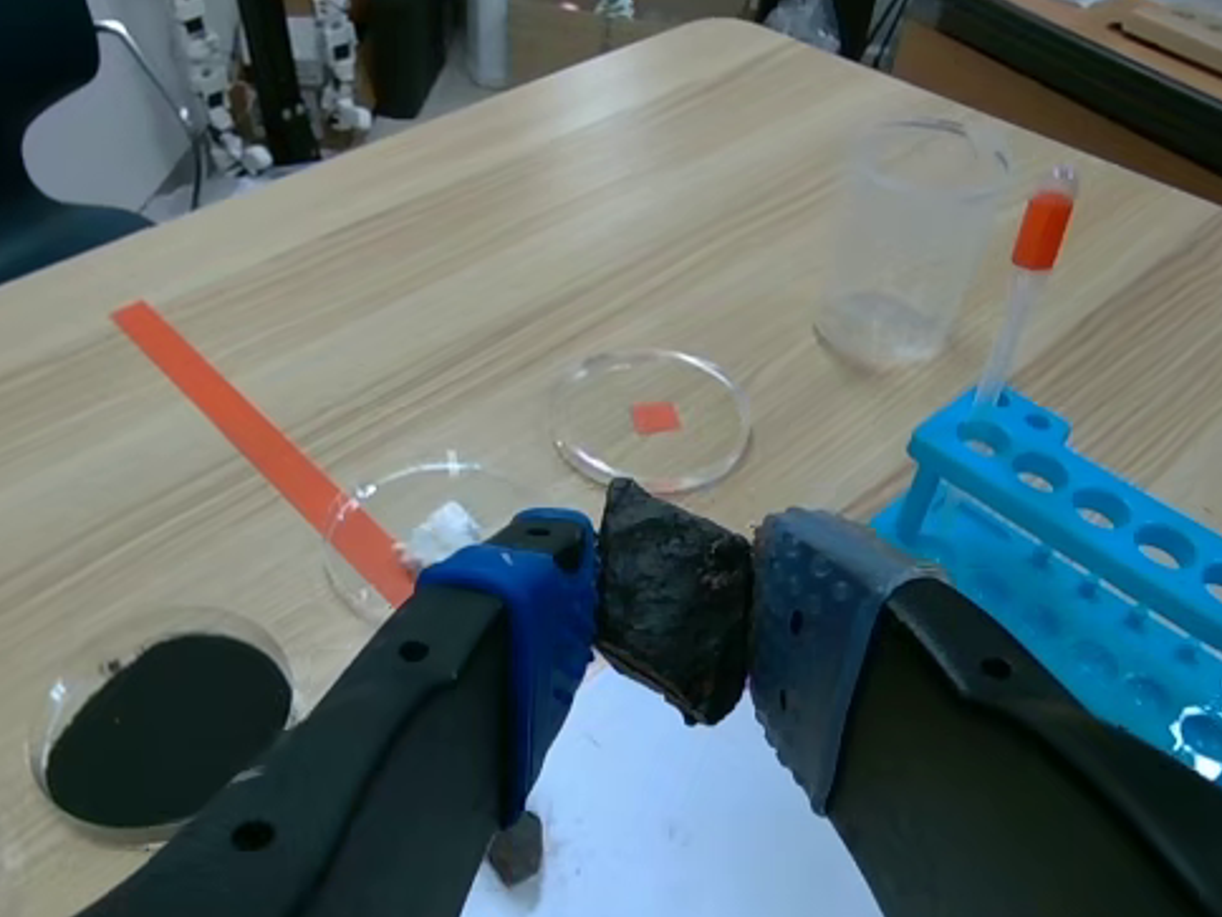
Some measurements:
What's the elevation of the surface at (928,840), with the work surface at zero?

200 millimeters

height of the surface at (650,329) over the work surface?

0 millimeters

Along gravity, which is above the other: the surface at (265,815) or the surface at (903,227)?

the surface at (265,815)

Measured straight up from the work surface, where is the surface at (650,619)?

184 millimeters

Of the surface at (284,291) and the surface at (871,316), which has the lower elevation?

the surface at (284,291)

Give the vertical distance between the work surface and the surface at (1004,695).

218 millimeters

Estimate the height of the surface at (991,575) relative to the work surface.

16 millimeters

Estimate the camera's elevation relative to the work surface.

297 millimeters

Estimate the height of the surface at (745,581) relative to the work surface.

190 millimeters

